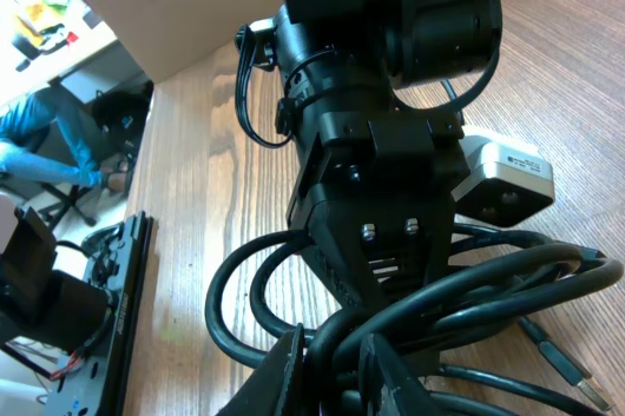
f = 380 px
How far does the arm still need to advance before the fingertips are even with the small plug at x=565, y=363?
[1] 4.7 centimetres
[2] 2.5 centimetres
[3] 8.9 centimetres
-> [3]
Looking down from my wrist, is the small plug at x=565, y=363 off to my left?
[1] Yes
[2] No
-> [2]
